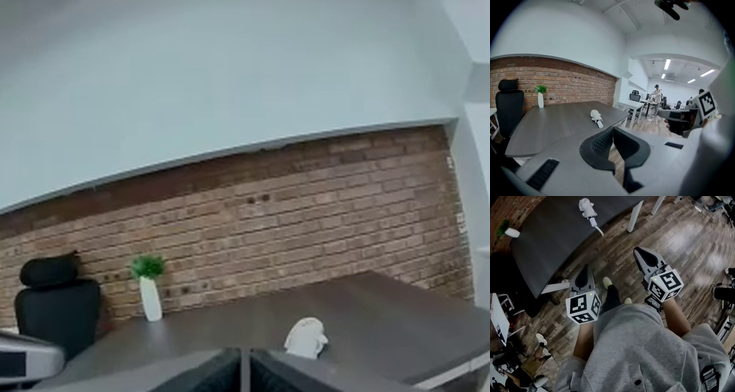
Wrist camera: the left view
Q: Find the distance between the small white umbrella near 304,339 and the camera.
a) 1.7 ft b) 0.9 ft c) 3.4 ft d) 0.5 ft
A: a) 1.7 ft
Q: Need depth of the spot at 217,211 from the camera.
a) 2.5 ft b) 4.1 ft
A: b) 4.1 ft
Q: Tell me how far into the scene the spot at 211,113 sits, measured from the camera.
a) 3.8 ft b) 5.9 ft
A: a) 3.8 ft
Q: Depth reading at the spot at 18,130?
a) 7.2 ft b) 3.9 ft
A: b) 3.9 ft
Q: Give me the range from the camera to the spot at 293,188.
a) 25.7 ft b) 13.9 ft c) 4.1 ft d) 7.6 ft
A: c) 4.1 ft
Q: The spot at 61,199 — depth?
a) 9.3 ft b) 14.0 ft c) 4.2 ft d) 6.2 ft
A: c) 4.2 ft
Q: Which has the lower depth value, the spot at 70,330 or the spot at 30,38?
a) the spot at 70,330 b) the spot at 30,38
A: a) the spot at 70,330
